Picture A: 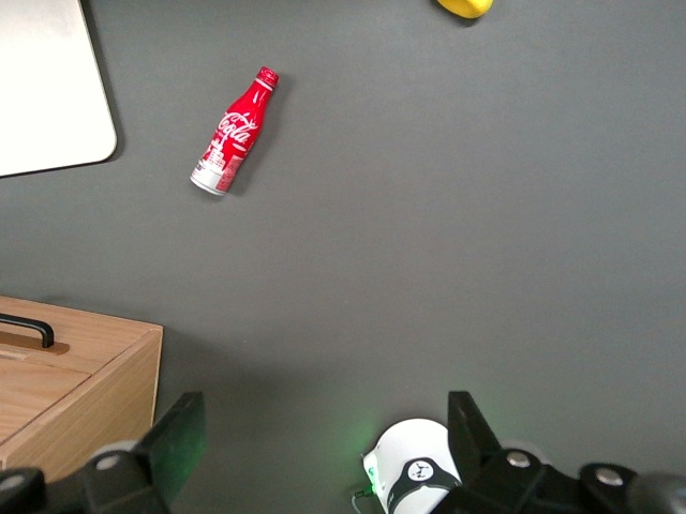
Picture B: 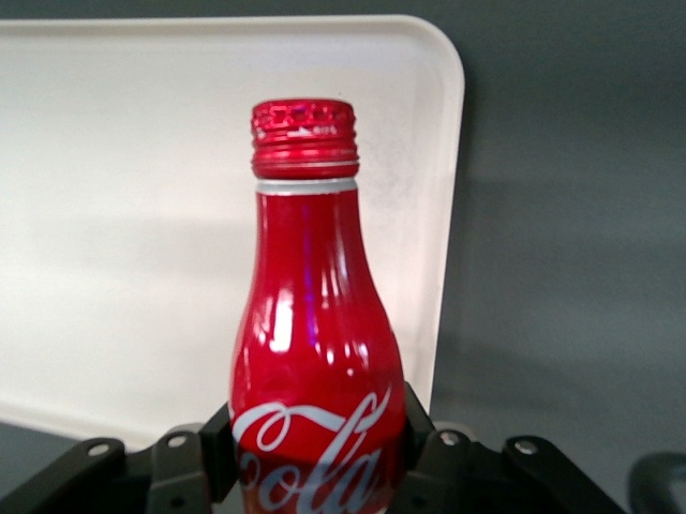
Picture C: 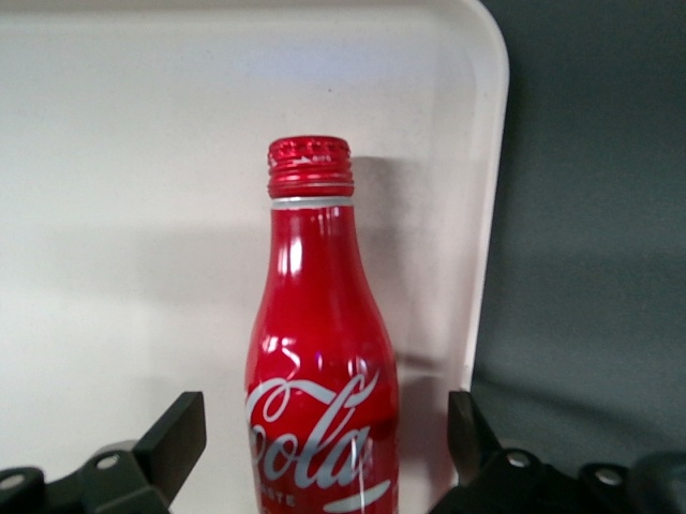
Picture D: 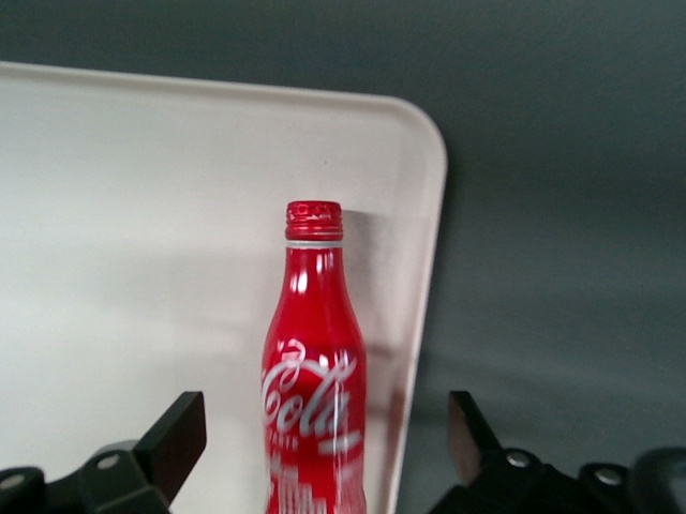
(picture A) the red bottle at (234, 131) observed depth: 0.557 metres.
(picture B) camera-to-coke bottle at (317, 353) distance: 0.096 metres.
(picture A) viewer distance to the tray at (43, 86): 0.592 metres.
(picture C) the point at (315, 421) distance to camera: 0.126 metres.
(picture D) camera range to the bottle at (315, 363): 0.185 metres.
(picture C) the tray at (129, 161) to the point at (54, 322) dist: 0.093 metres.
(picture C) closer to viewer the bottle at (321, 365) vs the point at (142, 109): The bottle at (321, 365).
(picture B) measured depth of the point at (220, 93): 0.245 metres.
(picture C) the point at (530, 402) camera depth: 0.163 metres.
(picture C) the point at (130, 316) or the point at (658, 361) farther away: The point at (130, 316).
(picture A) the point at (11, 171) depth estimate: 0.615 metres.
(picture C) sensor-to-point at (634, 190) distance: 0.149 metres.
